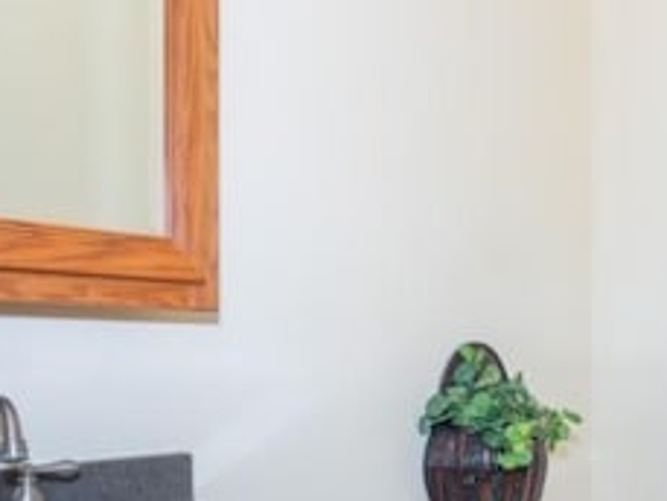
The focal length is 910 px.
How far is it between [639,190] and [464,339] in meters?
0.63

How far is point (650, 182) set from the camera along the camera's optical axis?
214cm

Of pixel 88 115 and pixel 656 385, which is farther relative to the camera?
pixel 656 385

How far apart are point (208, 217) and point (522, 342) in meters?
0.85

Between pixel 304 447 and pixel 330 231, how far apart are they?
386mm

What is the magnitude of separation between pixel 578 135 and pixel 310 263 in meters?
0.92

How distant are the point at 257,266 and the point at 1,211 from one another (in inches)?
15.7

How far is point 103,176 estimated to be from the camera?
4.73 ft

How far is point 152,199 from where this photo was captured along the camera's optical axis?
1.46 metres

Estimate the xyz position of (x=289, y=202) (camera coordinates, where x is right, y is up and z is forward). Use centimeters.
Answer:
(-6, 8, 163)

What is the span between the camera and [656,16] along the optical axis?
7.15 ft

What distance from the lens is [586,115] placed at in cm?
226

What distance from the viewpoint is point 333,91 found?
5.63 ft

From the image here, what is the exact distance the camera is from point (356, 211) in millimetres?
1724

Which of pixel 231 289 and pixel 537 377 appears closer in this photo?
pixel 231 289

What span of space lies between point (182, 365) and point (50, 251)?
0.86 feet

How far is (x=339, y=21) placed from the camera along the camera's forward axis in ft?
5.72

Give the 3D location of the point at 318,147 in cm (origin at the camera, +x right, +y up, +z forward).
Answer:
(-1, 17, 168)

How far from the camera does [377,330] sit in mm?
1732

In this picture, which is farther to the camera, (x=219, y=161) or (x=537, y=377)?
(x=537, y=377)

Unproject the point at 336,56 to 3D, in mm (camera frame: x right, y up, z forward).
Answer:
(19, 338, 1729)
